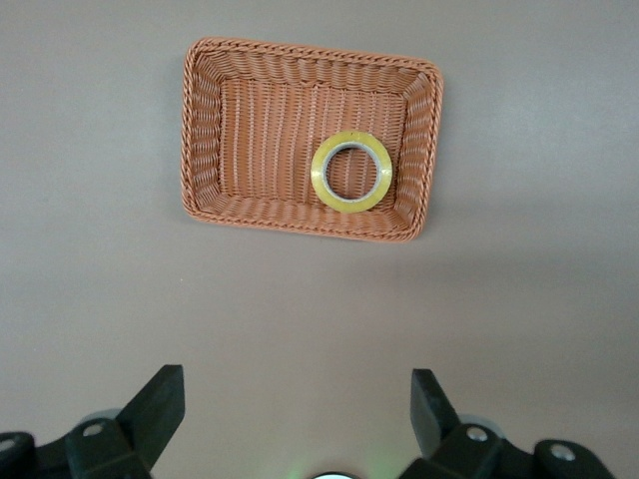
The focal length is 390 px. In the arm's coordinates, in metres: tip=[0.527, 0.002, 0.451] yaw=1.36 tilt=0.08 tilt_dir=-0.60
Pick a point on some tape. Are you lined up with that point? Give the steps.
Tape: at (349, 139)
Spot straight below the gripper: (324, 237)
Offset right in the picture ≈ 0.038 m
Offset up in the picture ≈ 0.144 m
Picture right, in the arm's axes = (cos(yaw), sin(yaw)) = (cos(1.36), sin(1.36)) = (0.209, 0.978)
Picture up, in the arm's axes = (-sin(yaw), cos(yaw)) = (-0.978, 0.209)
Move = offset right × picture right + offset up × picture up = 0.038 × (0.209, 0.978) + 0.144 × (-0.978, 0.209) = (-0.133, 0.067) m
Goal = tip + move = (0.527, 0.002) + (-0.133, 0.067) = (0.394, 0.069) m
Length of the move = √((-0.133)² + 0.067²) = 0.149 m
Lined up (within 0.02 m)? 0.149 ≥ 0.02, so no
